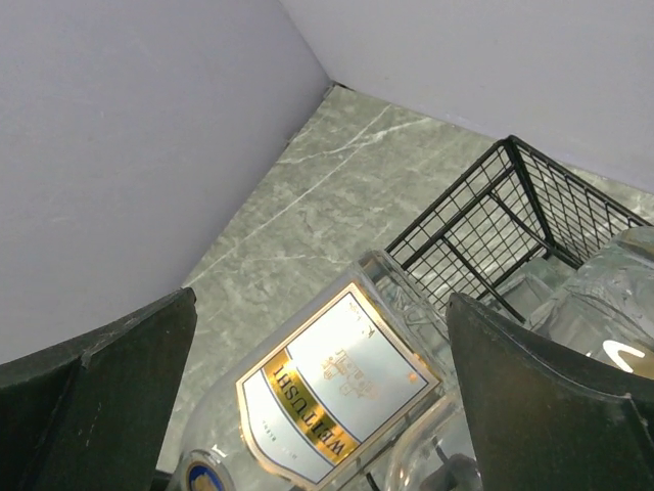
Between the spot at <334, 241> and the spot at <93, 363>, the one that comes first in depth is the spot at <93, 363>.
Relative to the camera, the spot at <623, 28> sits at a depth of 24 cm.
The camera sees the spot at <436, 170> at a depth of 46 cm.
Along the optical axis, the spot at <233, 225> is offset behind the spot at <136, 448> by 51 cm.
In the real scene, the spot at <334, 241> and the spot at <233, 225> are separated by 18 cm, point to point.
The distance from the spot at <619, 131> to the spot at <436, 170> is 18 cm.
